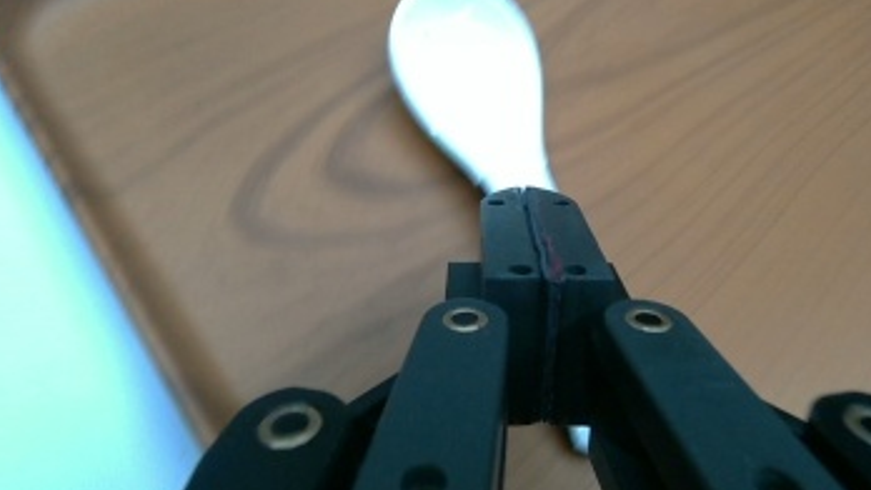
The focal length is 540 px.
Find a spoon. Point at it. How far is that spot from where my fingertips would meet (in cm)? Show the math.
Where the fingertips would meet: at (520, 238), depth: about 11.2 cm
Spoon: at (464, 56), depth: about 16.3 cm
Ahead = object depth - fingertip depth = 16.3 - 11.2 = 5.1 cm
Right of the fingertips: about -1.2 cm
Down from the fingertips: about -5.2 cm
Total distance = sqrt(ahead^2 + right^2 + down^2) = sqrt(5.1^2 + (-1.2)^2 + (-5.2)^2) = 7.4 cm
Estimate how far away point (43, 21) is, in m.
0.16
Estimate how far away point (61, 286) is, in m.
0.12
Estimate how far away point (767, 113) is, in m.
0.18
